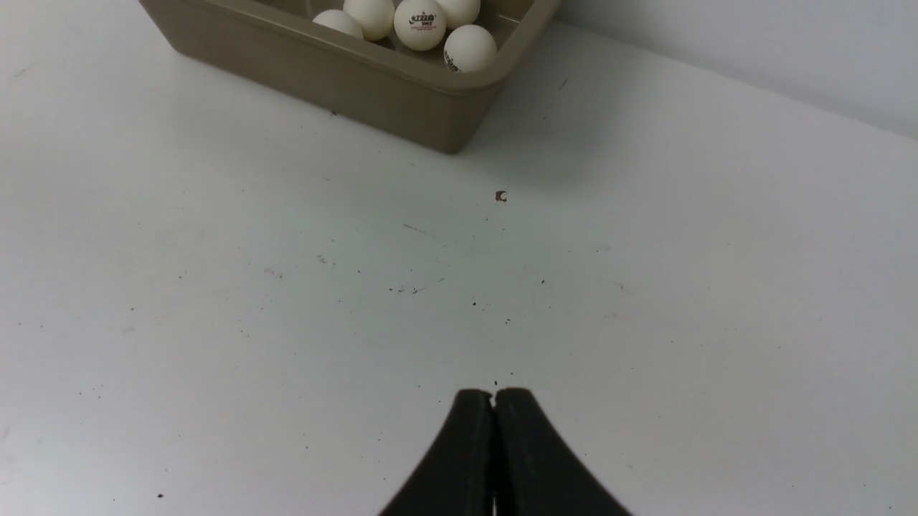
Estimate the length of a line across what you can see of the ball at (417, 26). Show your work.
Actual size ≈ 3.9 cm
Opposite edges: (394, 26), (445, 26)
Size in the image = 445 - 394 = 51 px
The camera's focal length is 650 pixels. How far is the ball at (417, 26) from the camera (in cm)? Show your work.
Distance = focal length · actual size / size in the image = 650 · 3.9 / 51 = 49.7 cm
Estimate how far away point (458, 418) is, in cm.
10.2
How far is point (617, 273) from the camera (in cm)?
41.2
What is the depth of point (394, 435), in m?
0.34
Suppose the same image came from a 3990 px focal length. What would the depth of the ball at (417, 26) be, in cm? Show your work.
Distance = focal length · actual size / size in the image = 3990 · 3.9 / 51 = 305.1 cm
